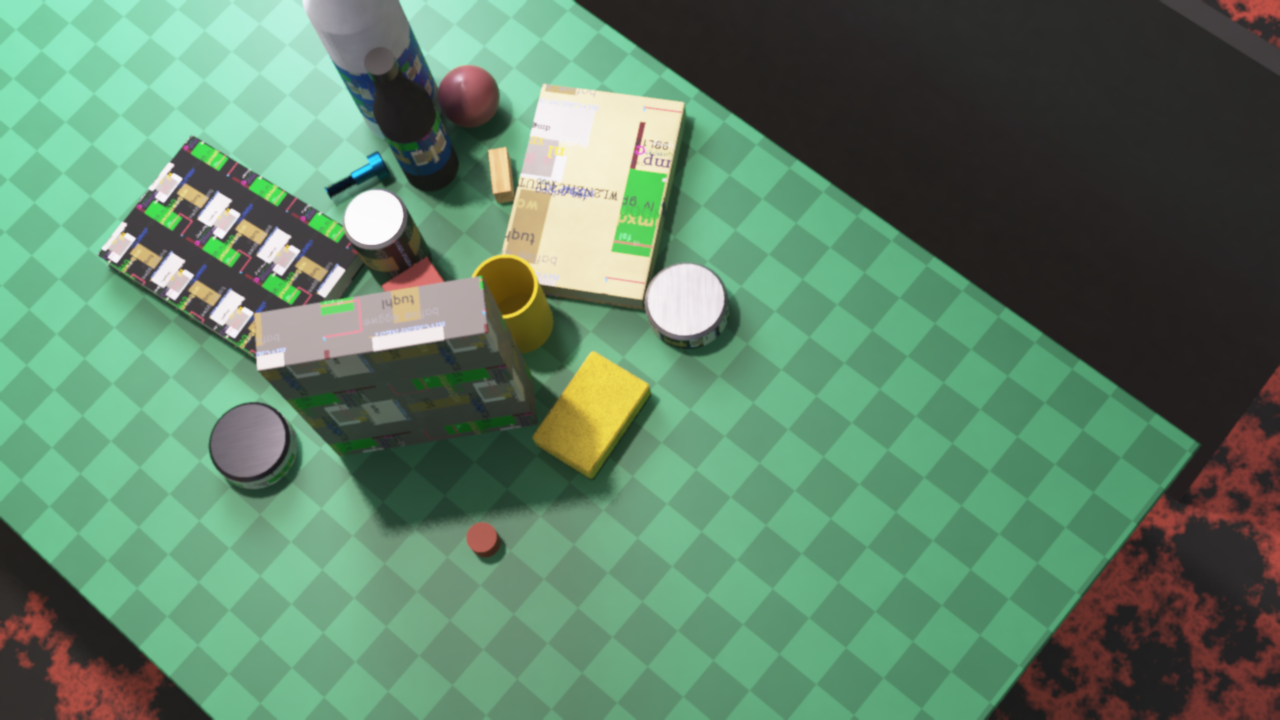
Need depth of the mug located at (514,294) from the camera.
1) 1.81 m
2) 1.15 m
1
Distance, the spot at (16,47) to the bottle located at (410,124)?
1) 0.29 m
2) 0.08 m
3) 0.16 m
4) 0.56 m
4
Compute the depth of the spot at (1160,659) in camera coordinates.
1) 2.26 m
2) 1.11 m
1
Please tell me the depth of the spot at (502,402) as seen from the camera.
1) 0.79 m
2) 1.68 m
2
The spot at (754,41) to the spot at (502,402), how far?
1) 0.32 m
2) 1.32 m
3) 2.70 m
4) 0.65 m
4
In three-dimensional space, how far apart are the can located at (687,305) and the mug located at (514,294)?
1) 0.13 m
2) 0.09 m
3) 0.19 m
3
